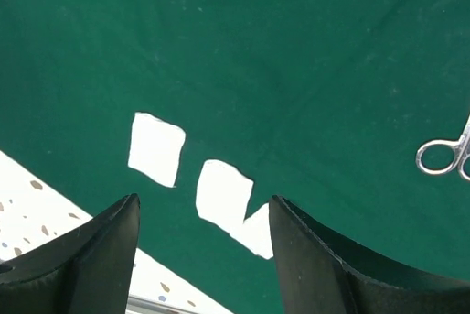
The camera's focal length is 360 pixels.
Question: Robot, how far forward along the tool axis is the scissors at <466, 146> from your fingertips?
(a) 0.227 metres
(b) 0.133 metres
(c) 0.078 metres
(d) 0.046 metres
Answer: c

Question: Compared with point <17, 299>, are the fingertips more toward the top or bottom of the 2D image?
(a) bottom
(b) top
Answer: b

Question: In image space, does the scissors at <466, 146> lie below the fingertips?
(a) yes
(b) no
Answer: b

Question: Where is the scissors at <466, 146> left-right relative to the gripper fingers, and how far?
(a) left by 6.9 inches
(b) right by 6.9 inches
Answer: b

